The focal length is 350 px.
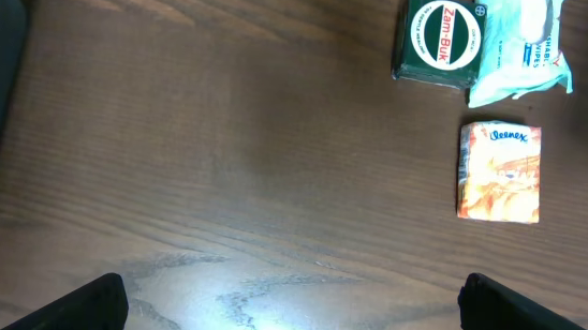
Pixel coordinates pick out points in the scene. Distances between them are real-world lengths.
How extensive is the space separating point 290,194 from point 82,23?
0.22 meters

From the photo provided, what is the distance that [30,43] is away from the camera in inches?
11.19

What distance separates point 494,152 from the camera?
0.26 m

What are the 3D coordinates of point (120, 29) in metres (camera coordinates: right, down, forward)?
(-0.144, -0.113, 0.288)

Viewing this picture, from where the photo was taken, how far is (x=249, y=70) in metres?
0.29

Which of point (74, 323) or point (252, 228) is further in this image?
point (252, 228)

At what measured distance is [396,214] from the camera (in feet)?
0.92

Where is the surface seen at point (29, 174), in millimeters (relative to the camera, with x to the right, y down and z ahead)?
(-212, 7, 275)

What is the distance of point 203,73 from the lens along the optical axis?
28.6cm

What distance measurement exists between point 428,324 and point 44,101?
0.36 metres

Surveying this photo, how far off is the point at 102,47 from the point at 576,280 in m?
0.43

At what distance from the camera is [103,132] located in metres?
0.28

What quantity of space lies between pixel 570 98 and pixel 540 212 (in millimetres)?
101

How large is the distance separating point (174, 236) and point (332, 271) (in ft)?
0.42

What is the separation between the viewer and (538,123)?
29.1 centimetres

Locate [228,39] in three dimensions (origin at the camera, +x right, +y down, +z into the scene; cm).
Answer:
(-5.5, -10.4, 29.0)

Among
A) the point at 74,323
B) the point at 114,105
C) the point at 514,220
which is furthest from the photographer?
the point at 114,105

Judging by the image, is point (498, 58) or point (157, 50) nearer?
point (498, 58)

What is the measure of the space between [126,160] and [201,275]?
0.363 feet

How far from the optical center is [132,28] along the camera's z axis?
0.29 metres

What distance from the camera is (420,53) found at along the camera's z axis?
0.874 ft

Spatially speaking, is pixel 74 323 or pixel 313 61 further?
pixel 313 61

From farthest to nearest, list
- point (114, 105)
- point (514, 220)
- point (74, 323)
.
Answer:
1. point (114, 105)
2. point (514, 220)
3. point (74, 323)
